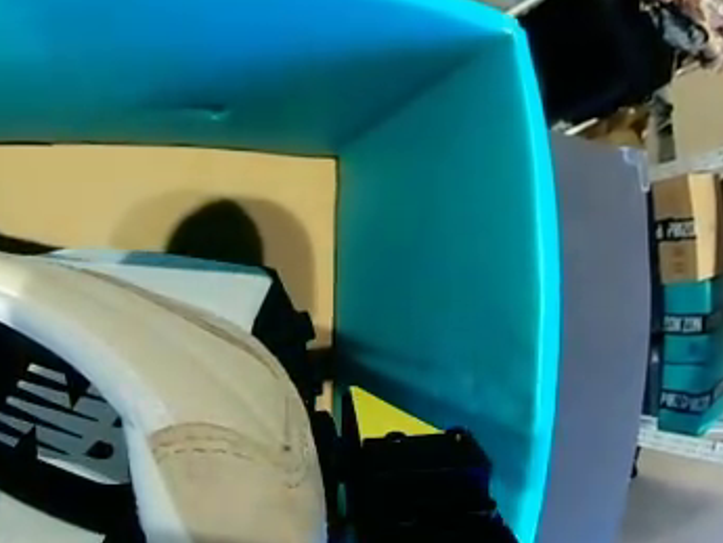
<question>How far off is the spot at pixel [650, 124] from whoever took this picture? Roughly is fine. Don't use digits.</question>
<answer>one hundred sixty-seven centimetres</answer>
<question>In terms of distance to the camera, which is greater: the spot at pixel [556, 258] or the spot at pixel [654, 118]?</question>
<answer>the spot at pixel [654, 118]</answer>
<question>The spot at pixel [99, 172] closer than 30 centimetres to the lens?</question>
<answer>yes</answer>
<question>Give the depth of the spot at pixel [501, 223] relative to the camera. Roughly is fine. Don't use digits.</question>
<answer>eleven centimetres</answer>
